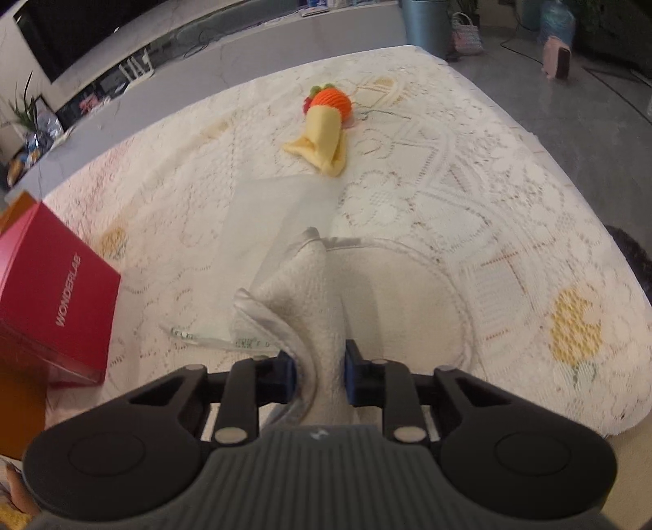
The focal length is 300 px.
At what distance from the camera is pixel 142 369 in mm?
193

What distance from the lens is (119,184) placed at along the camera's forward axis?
349 millimetres

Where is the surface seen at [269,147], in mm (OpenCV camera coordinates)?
(-53, -129, 292)

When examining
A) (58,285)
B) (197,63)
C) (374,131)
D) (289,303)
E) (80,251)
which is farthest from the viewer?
(197,63)

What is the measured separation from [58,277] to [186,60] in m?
1.541

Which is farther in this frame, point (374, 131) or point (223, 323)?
point (374, 131)

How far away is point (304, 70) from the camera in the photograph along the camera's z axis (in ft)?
1.283

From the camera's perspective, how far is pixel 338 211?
0.740 ft

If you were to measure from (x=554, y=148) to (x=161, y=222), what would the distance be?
108.4cm

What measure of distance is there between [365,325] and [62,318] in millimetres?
221

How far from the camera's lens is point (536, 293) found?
15.8cm

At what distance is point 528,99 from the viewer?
88.0 cm

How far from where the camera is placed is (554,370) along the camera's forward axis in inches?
5.21

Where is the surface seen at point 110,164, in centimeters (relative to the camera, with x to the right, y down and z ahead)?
(-35.6, -18.6, 40.3)

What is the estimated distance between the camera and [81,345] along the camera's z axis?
18.2cm

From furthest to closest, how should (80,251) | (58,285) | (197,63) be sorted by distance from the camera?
(197,63)
(80,251)
(58,285)

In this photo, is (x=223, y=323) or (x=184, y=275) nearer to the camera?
(x=223, y=323)

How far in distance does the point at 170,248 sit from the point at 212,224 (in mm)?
46

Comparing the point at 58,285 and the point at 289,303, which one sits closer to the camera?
the point at 289,303

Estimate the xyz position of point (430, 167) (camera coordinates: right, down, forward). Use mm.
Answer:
(89, -87, 227)

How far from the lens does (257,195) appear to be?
25.6 centimetres

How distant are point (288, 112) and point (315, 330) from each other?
0.963 ft

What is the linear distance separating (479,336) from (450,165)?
14.3cm
